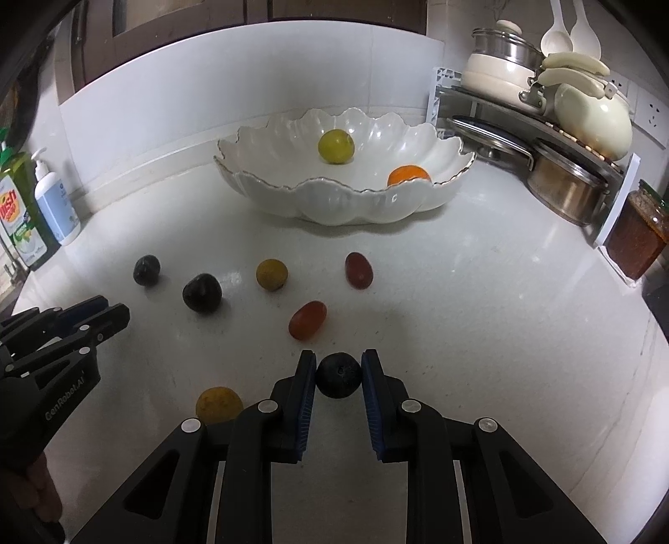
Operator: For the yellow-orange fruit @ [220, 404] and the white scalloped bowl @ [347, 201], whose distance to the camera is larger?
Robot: The white scalloped bowl
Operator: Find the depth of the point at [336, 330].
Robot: Approximately 16.3 cm
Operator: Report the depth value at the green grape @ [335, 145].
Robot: Approximately 29.1 cm
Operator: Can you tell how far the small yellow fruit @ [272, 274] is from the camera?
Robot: Approximately 17.4 cm
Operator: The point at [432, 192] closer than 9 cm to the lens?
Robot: No
